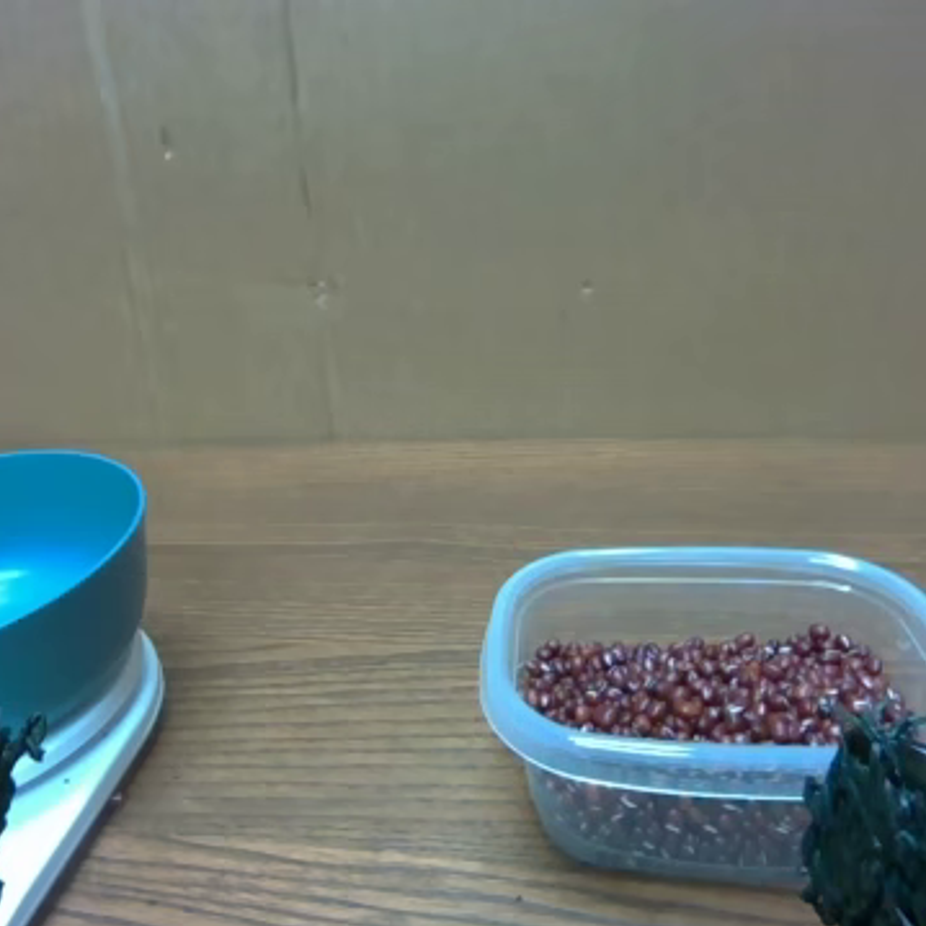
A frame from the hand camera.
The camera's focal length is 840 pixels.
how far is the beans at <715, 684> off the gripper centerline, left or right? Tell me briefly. Around 10.7 cm to the right.
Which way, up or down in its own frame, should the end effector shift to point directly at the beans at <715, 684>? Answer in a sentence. Move the gripper down.
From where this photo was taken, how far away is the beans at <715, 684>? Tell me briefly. Looks like 30.9 cm.
